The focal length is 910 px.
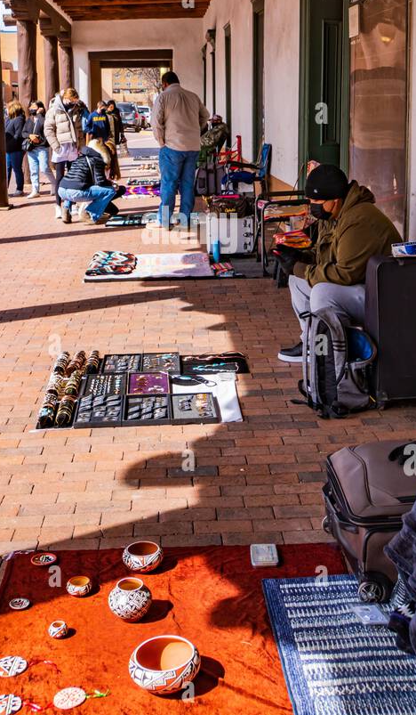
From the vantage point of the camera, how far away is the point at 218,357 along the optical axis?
238 inches

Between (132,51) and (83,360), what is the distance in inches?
835

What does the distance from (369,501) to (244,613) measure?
57 cm

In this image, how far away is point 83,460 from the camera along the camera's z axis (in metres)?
4.47

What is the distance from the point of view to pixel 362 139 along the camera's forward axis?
6.80 metres

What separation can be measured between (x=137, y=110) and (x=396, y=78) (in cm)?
4373

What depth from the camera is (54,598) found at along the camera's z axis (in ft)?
10.7

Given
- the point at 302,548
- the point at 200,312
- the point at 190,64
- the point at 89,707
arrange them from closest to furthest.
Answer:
the point at 89,707 < the point at 302,548 < the point at 200,312 < the point at 190,64

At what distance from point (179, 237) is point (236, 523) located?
7.66 meters

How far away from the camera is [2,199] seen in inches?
540

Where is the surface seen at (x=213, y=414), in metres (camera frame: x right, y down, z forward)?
(0.03, 0.31, 5.04)

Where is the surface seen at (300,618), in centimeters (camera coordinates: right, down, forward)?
(30, 85, 309)

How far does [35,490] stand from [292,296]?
2.40 meters

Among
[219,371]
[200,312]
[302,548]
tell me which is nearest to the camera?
[302,548]

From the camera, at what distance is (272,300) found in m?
7.83

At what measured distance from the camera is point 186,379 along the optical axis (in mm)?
5610

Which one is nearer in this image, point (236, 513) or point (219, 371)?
point (236, 513)

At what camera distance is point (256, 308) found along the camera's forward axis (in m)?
7.52

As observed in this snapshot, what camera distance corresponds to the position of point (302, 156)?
9.22m

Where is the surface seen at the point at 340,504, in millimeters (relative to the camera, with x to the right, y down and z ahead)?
(450, 493, 3172)

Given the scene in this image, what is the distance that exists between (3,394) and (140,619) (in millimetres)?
2610

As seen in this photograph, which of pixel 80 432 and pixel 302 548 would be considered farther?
pixel 80 432

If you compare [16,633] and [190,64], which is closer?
[16,633]
